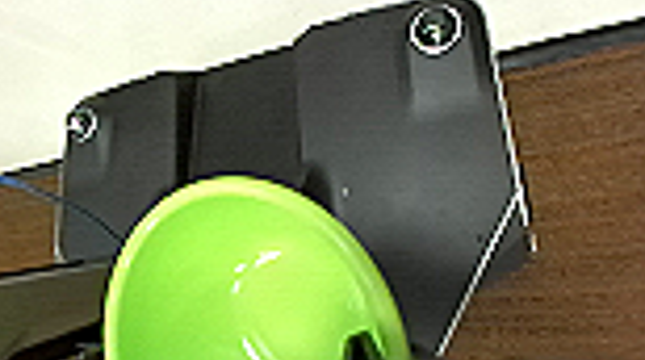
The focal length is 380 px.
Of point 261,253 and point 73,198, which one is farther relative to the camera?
point 73,198

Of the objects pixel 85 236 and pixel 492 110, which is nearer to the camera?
pixel 492 110

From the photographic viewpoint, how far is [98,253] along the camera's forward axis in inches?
21.65

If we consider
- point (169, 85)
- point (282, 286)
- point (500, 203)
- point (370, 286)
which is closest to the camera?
point (370, 286)

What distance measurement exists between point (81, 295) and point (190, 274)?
69mm

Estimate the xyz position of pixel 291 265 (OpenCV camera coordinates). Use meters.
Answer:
(-0.014, 0.038, 0.167)

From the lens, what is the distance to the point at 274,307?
0.171 metres

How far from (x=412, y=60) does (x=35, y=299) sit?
1.303 feet

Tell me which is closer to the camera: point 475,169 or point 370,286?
point 370,286

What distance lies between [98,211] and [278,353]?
51.1cm

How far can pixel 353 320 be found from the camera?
15.3 centimetres

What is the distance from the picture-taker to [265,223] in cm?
15.9

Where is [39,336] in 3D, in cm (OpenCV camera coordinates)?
(-14.5, 8.1, 19.3)

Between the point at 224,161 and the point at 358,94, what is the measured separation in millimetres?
219

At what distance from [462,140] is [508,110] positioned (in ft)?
0.359

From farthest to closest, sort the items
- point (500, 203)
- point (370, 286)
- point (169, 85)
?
1. point (169, 85)
2. point (500, 203)
3. point (370, 286)

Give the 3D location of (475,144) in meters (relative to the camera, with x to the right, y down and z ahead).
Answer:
(0.160, -0.037, 0.396)

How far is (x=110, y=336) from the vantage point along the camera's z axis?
0.151 m

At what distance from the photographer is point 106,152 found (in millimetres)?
585

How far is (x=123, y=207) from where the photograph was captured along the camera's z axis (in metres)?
0.553

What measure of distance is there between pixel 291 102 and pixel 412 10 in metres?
0.190

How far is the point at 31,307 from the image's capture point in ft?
0.555

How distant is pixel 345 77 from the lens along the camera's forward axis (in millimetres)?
458
